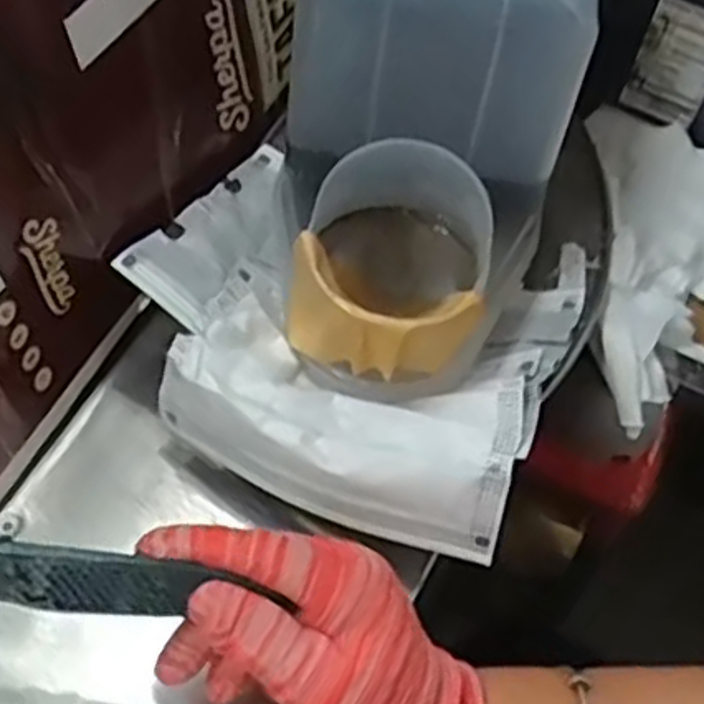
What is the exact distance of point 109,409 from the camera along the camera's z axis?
0.623 metres

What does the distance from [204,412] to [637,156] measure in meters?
0.322

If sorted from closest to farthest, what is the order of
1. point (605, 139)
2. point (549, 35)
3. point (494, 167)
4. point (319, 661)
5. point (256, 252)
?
point (319, 661) → point (549, 35) → point (494, 167) → point (256, 252) → point (605, 139)

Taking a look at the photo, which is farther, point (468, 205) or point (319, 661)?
point (468, 205)

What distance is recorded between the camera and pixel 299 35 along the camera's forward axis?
0.429 meters

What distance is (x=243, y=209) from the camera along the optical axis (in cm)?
51.9

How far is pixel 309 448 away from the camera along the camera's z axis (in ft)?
1.368

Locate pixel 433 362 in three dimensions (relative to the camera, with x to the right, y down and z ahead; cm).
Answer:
(3.7, 0.5, 43.1)

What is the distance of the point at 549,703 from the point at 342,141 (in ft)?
0.867

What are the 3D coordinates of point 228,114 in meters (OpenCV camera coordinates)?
(-0.070, -0.135, 0.526)

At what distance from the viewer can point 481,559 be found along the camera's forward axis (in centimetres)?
41.4

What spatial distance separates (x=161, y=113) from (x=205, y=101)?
4.2cm

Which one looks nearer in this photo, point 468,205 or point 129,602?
point 129,602

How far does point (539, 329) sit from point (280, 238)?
0.147 metres

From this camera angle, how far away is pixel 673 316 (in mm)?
485

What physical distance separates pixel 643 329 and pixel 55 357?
298 millimetres

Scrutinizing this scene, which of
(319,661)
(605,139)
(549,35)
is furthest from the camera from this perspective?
(605,139)

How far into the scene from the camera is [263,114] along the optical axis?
0.560m

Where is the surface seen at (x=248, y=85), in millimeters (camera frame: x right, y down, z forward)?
(-60, -154, 535)

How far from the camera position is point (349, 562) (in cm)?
35.2

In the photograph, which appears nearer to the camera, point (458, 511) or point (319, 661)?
point (319, 661)

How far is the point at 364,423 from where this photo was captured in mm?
427

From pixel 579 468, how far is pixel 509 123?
1.177 feet
